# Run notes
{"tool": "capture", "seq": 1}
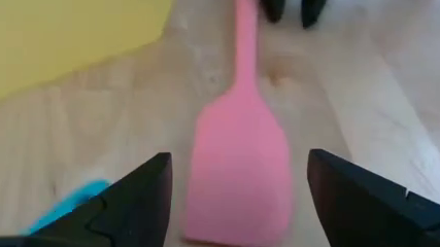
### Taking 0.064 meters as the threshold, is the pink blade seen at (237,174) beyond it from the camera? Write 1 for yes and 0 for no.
1

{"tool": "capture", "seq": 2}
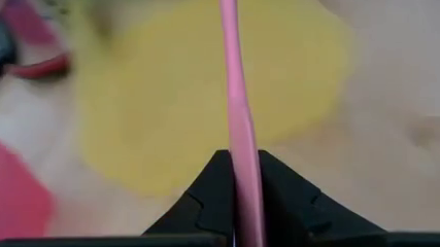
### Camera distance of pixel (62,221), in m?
0.262

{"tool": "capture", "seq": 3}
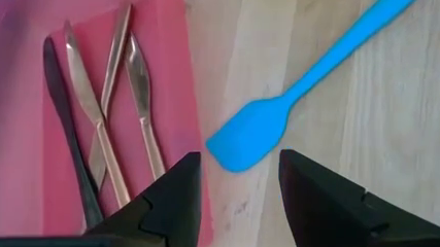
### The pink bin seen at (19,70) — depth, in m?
0.328

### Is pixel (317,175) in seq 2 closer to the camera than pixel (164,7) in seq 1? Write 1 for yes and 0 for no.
0

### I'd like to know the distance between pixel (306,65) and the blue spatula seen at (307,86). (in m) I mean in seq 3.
0.019

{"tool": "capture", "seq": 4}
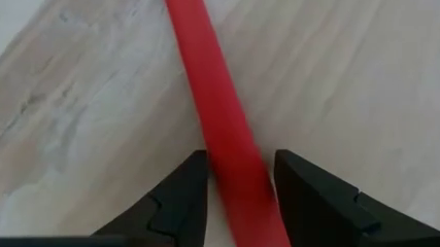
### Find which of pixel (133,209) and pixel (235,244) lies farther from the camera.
pixel (235,244)

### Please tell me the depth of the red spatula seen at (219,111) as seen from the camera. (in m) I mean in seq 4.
0.098

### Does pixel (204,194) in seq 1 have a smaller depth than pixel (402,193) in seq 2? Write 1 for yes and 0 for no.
1

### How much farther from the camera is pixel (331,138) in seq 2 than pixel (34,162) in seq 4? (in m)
0.143

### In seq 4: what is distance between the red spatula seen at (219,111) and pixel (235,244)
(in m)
0.043

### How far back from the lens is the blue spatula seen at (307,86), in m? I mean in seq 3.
0.247

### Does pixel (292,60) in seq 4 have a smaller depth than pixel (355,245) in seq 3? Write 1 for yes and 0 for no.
0

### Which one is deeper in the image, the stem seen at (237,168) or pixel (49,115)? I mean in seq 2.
pixel (49,115)

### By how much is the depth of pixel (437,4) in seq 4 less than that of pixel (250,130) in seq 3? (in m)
0.152

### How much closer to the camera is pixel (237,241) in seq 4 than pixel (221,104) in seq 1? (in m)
0.036

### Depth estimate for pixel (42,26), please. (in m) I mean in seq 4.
0.091

